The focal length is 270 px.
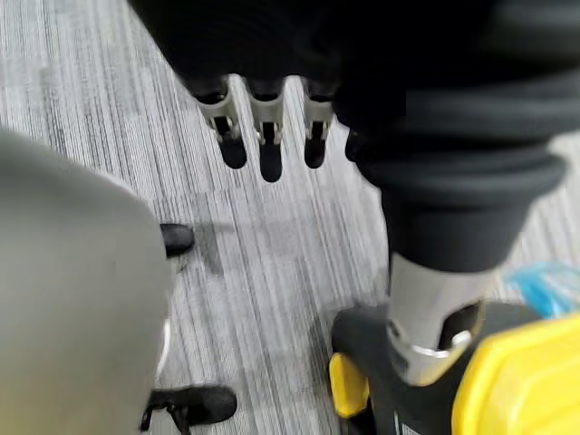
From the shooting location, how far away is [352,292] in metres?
0.642

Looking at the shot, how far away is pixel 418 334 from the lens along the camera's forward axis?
0.098 meters

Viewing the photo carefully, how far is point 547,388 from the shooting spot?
0.216 meters

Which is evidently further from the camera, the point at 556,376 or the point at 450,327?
the point at 556,376

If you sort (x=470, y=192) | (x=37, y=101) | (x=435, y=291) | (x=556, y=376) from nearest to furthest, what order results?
(x=470, y=192)
(x=435, y=291)
(x=556, y=376)
(x=37, y=101)

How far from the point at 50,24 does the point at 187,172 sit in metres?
0.392

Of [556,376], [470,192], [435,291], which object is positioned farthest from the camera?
[556,376]

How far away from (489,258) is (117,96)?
0.687 meters

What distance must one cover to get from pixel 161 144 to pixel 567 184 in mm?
1231

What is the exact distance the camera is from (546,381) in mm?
217

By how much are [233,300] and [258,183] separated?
257 mm

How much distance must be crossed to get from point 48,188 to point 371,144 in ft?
0.691

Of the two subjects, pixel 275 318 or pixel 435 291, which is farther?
pixel 275 318

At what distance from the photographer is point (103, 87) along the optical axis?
0.546 metres

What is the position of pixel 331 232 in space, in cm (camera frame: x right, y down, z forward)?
(7.7, 1.6, 64.5)

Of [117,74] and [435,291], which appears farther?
[117,74]

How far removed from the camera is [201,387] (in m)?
0.531

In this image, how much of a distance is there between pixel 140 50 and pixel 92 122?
0.186m

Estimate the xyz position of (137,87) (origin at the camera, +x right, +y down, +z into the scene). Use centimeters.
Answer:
(-33.3, -28.4, 56.4)

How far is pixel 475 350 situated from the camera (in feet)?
0.893

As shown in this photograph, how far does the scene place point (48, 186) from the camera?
6.91 inches

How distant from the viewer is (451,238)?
0.248 feet

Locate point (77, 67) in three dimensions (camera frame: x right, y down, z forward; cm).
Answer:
(-43.7, -31.2, 53.6)
